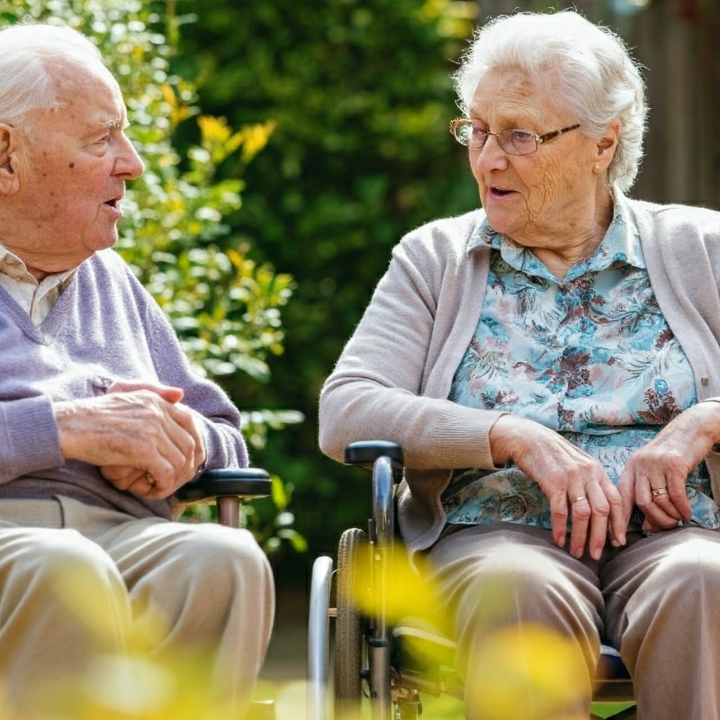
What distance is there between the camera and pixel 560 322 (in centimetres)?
586

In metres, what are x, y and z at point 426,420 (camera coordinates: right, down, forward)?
(0.10, 0.09, 5.47)

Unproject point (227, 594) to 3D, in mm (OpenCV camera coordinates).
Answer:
(-179, 317, 4793)

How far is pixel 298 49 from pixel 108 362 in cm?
757

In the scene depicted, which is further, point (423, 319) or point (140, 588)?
point (423, 319)

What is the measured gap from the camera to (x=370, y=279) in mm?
12870

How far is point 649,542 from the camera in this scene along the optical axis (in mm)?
5455

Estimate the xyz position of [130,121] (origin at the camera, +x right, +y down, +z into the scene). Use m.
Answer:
(-0.49, -0.51, 7.63)

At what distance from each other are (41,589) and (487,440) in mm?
1089

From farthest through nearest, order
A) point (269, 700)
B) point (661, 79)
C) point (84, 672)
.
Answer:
point (661, 79)
point (269, 700)
point (84, 672)

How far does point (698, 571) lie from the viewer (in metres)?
5.03

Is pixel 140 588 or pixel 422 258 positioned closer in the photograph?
pixel 140 588

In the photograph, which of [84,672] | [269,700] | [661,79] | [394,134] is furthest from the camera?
[661,79]

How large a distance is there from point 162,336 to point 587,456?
77 centimetres

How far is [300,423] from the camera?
12.7 metres

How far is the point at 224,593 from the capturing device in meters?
4.79

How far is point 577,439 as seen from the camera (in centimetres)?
569

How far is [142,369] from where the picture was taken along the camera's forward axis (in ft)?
18.3

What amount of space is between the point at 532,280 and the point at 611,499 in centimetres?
69

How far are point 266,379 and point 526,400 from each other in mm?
3984

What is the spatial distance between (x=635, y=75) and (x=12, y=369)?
4.78 feet

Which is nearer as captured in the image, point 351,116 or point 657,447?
point 657,447

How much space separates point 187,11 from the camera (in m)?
12.6
